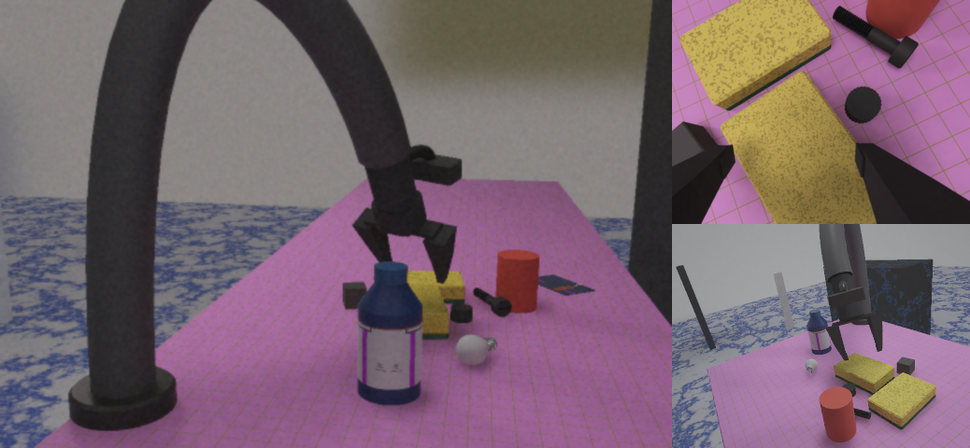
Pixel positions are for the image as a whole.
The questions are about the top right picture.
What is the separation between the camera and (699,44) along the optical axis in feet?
0.535

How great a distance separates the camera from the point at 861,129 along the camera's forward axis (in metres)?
0.170

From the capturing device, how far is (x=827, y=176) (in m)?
0.134

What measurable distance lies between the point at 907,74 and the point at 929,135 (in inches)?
2.02

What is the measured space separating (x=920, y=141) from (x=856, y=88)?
0.210 ft

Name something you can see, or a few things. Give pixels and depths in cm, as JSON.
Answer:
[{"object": "cap", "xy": [862, 104], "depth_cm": 15.7}, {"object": "block", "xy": [683, 144], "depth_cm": 14.5}, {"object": "bolt", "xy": [878, 37], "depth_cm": 16.8}, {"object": "sponge", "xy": [800, 156], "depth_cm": 13.7}]

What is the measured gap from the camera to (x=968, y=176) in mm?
160

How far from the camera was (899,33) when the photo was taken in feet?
0.579

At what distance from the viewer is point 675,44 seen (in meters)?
0.193

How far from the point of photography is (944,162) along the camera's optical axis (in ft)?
0.533

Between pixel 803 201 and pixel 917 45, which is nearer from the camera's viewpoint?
pixel 803 201

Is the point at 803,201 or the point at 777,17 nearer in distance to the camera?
the point at 803,201

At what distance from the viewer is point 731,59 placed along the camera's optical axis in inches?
6.27

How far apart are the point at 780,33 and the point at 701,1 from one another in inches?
4.14

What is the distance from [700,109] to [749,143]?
0.072 meters

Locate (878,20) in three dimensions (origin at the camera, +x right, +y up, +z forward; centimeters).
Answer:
(4.5, 7.3, 17.1)

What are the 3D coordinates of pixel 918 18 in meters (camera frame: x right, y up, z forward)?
(0.071, 0.068, 0.159)
